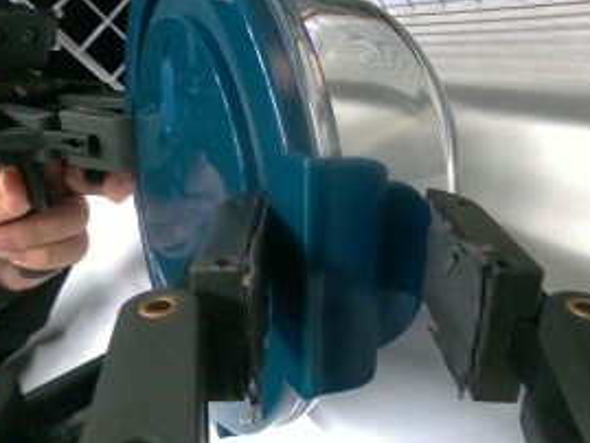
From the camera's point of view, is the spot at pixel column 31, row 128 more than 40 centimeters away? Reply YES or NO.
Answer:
NO
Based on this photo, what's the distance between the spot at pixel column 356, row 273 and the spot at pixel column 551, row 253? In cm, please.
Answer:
10.3 centimeters
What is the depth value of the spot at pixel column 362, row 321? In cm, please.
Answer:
9.3 centimeters
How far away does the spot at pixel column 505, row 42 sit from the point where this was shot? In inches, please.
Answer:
9.2 inches
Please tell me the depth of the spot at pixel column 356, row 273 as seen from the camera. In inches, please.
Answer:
3.6 inches
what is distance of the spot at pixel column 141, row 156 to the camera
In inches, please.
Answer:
8.2 inches
